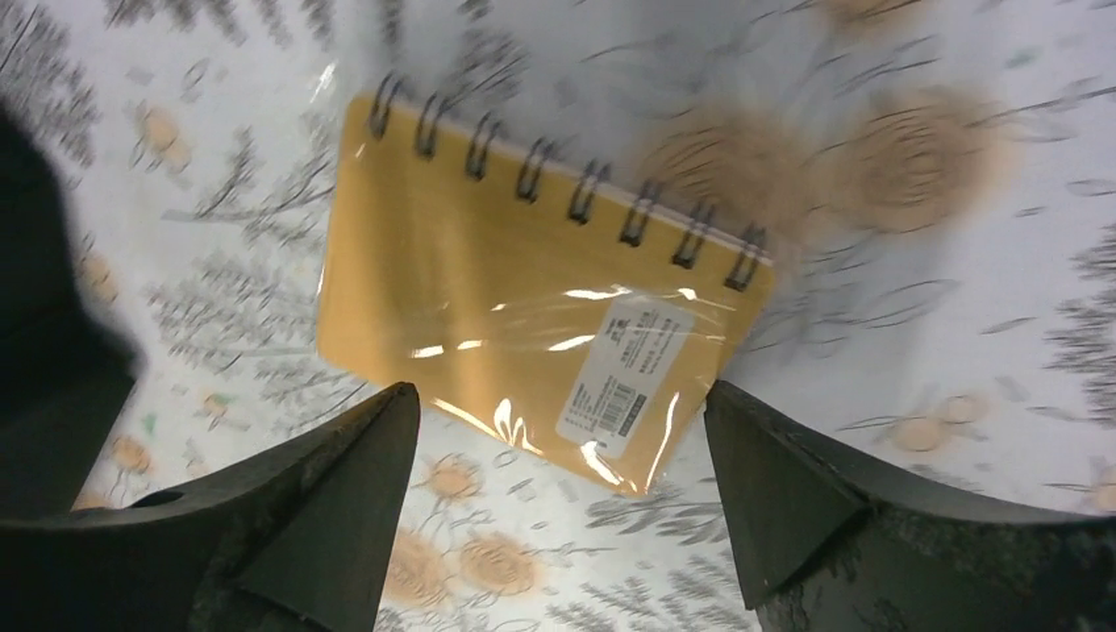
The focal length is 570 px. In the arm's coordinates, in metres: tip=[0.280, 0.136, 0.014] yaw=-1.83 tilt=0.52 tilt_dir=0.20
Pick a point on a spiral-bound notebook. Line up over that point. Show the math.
Spiral-bound notebook: pixel (528, 292)
Going straight down, the gripper lands at: (560, 392)
Offset right in the image ≈ -0.008 m
Offset up in the image ≈ 0.027 m
Image right, in the arm's axes = (cos(yaw), sin(yaw)) = (cos(-1.83), sin(-1.83)) = (-0.256, -0.967)
Image up, in the arm's axes = (-sin(yaw), cos(yaw)) = (0.967, -0.256)
Move = offset right × image right + offset up × image up = -0.008 × (-0.256, -0.967) + 0.027 × (0.967, -0.256) = (0.028, 0.001) m
Goal = tip + move = (0.280, 0.136) + (0.028, 0.001) = (0.308, 0.137) m
Length of the move = √(0.028² + 0.001²) = 0.028 m
Already lined up (within 0.02 m)? 0.028 ≥ 0.02, so no
